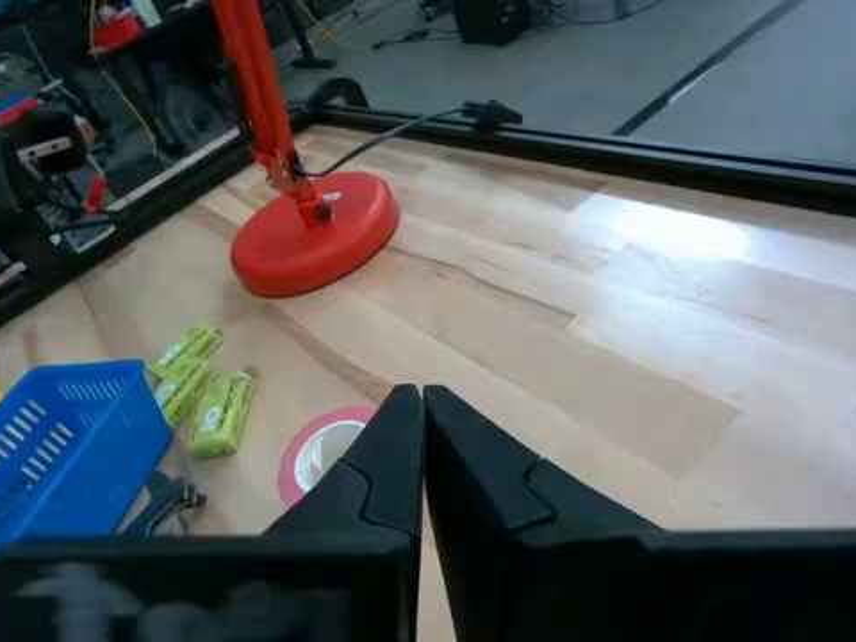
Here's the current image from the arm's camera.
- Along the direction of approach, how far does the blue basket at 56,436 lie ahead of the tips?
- About 235 mm.
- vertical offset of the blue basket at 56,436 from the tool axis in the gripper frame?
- 149 mm down.
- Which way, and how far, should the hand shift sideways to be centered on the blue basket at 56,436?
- 224 mm left.
